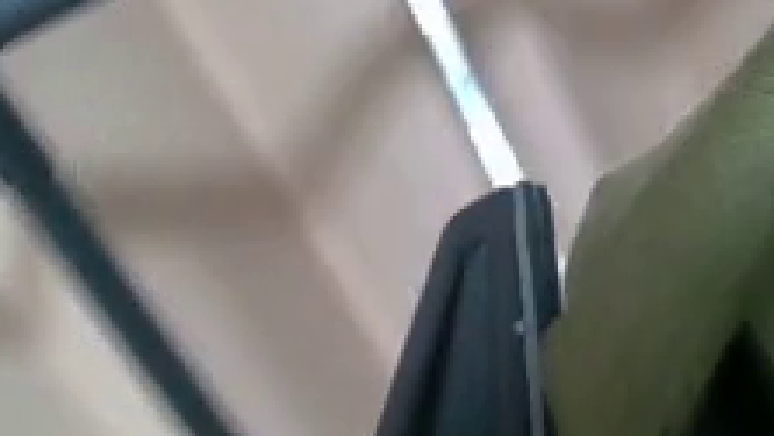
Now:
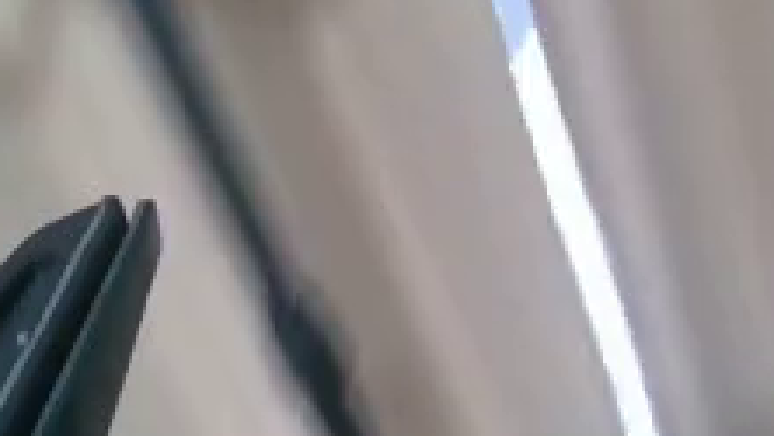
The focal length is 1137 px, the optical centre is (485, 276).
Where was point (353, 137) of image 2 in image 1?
[365, 331]
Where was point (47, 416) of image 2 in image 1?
on the gripper
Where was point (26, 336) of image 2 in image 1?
on the gripper
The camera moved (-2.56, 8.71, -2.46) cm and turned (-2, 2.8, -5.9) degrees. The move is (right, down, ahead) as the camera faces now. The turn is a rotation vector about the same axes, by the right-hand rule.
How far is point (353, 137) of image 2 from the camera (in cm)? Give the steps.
Match in image 1: (365, 331)
Lens distortion: small
Without the rotation = (365, 331) rotated by (2, -2.8, 5.9) degrees = (306, 276)
Shift in y = 276 − 137 = 139 px
Pixels from centre = 276 − 276 = 0 px
Depth = (focal length × move down − pixels from centre × move ahead) ÷ shift = (1137 × 8.71 − 0 × (-2.46)) ÷ 139 = (9903.27 − 0) ÷ 139 = 9903.27 ÷ 139 = 71.2 cm
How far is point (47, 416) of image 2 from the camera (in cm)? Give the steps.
Match in image 1: it moves with the camera, so can't triangulate
Depth ≈ 12.1 cm
